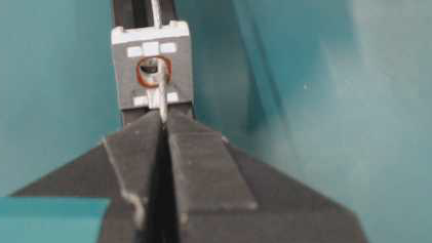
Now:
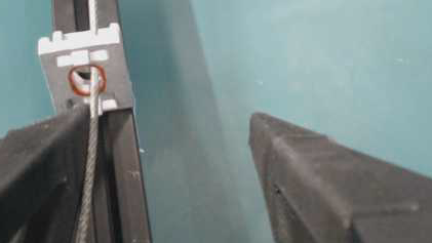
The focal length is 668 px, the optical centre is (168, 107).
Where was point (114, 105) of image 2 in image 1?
[176, 98]
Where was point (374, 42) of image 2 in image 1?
[416, 51]
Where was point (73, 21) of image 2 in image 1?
[132, 19]
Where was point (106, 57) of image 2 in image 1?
[174, 50]
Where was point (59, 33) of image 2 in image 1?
[120, 28]
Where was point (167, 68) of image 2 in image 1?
[215, 70]
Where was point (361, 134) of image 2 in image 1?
[406, 139]
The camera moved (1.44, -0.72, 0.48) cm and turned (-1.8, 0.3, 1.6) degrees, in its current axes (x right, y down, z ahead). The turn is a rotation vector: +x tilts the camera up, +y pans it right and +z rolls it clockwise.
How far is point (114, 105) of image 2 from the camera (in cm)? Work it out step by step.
Same point in image 1: (176, 98)
Lens distortion: small
With the camera's turn undone = (176, 98) rotated by (1.8, -0.3, -1.6) degrees = (172, 77)
Disparity in x = 172 − 114 = 58 px
Pixels from centre = 172 − 168 = 4 px
Depth = (focal length × move right − pixels from centre × move ahead) / disparity = (668 × 1.44 − 4 × 0.48) / 58 = (961.92 − 1.92) / 58 = 960 / 58 = 16.6 cm
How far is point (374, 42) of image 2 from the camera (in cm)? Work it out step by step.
Same point in image 1: (416, 51)
Lens distortion: small
With the camera's turn undone = (416, 51) rotated by (1.8, -0.3, -1.6) degrees = (411, 23)
Disparity in x = 411 − 374 = 37 px
Pixels from centre = 411 − 168 = 243 px
Depth = (focal length × move right − pixels from centre × move ahead) / disparity = (668 × 1.44 − 243 × 0.48) / 37 = (961.92 − 116.64) / 37 = 845.28 / 37 = 22.8 cm
